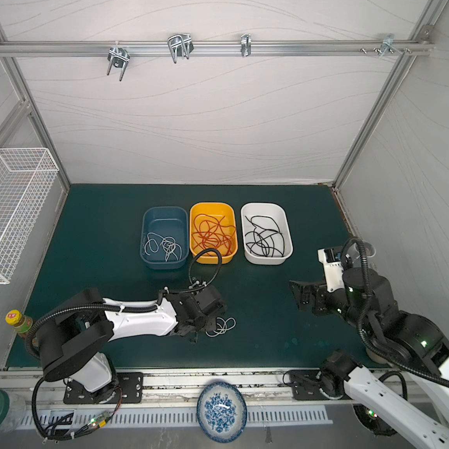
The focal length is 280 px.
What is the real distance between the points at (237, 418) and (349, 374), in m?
0.284
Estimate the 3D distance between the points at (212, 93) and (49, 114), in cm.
57.4
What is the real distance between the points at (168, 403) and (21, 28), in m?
1.094
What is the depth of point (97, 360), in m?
0.454
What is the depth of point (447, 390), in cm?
42.1
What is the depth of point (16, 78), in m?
0.877
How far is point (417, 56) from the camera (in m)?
0.841
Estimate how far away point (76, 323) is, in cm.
48.8
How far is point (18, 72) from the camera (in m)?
0.870
